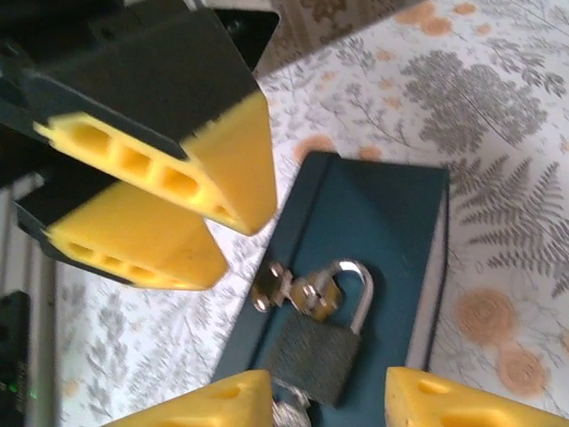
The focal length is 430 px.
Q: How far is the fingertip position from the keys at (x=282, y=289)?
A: 9.6 cm
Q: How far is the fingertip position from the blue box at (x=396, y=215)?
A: 11.7 cm
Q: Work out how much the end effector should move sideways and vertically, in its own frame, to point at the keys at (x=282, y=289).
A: left by 1.8 cm, down by 3.3 cm
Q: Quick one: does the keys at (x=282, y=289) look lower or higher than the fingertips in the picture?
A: higher
